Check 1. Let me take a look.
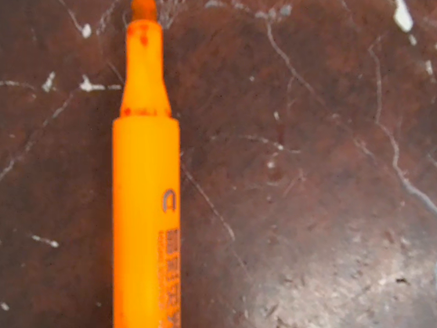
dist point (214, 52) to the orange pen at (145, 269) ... 5 centimeters
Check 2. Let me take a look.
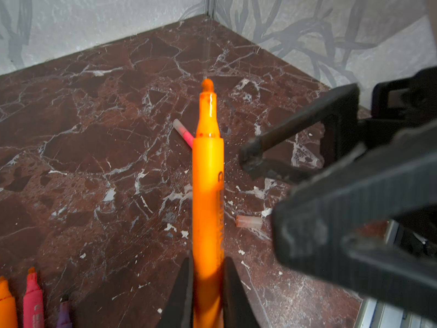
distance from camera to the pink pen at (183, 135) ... 33 centimeters
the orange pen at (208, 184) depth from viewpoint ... 8 centimeters
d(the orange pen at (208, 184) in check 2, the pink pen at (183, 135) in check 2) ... 27 centimeters
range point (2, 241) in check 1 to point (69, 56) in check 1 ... 5 centimeters
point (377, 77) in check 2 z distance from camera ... 49 centimeters
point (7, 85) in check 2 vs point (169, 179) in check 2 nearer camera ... point (169, 179) in check 2
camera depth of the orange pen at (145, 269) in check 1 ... 8 centimeters
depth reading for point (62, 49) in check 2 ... 43 centimeters
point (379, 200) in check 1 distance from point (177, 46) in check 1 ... 6 centimeters
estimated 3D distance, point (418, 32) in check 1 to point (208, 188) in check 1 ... 6 centimeters
